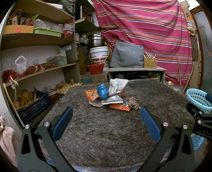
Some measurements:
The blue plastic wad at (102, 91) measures 1.7 inches across.
